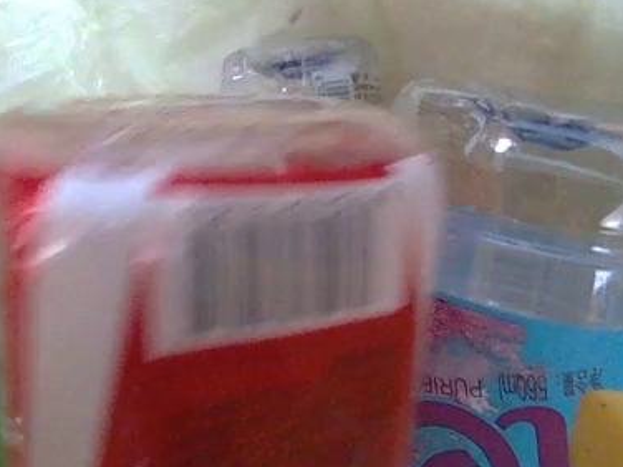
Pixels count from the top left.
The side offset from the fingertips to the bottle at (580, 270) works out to 5.4 centimeters to the right.
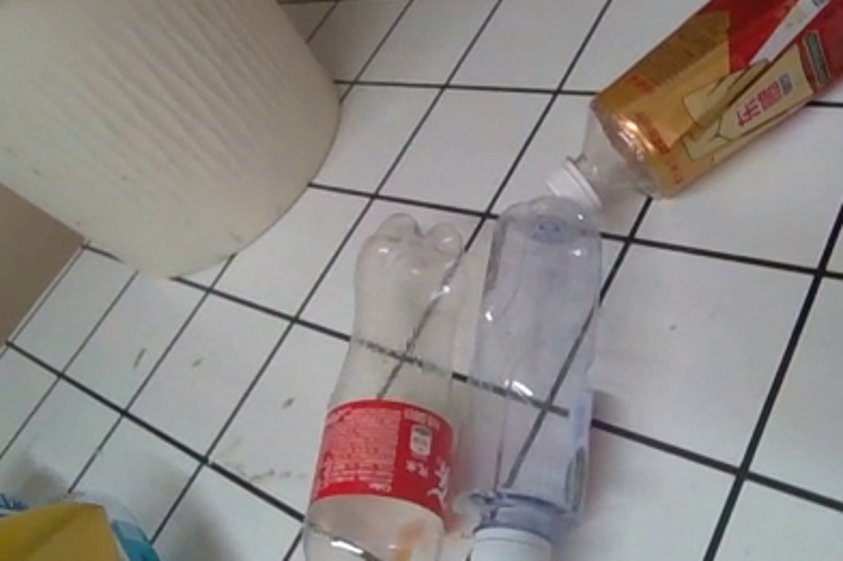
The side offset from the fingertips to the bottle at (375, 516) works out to 4.1 centimeters to the left.
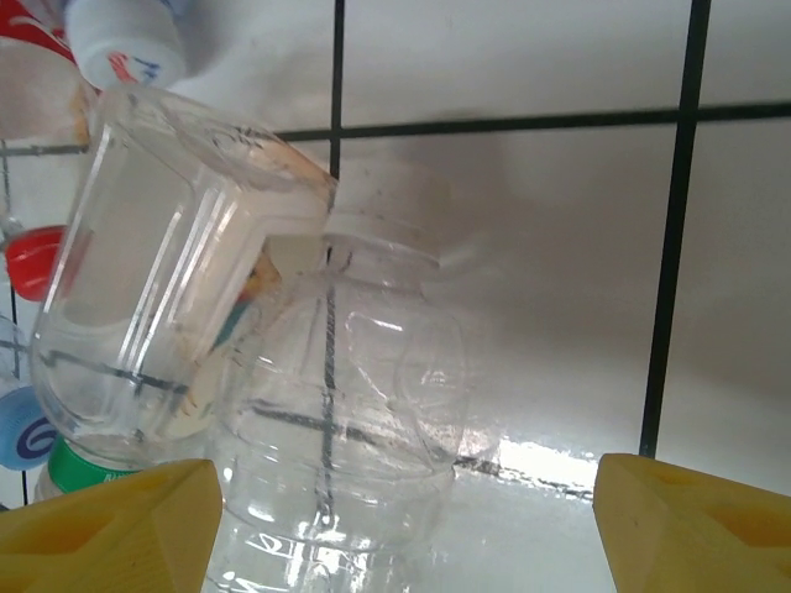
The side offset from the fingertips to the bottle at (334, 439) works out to 2.4 centimeters to the left.
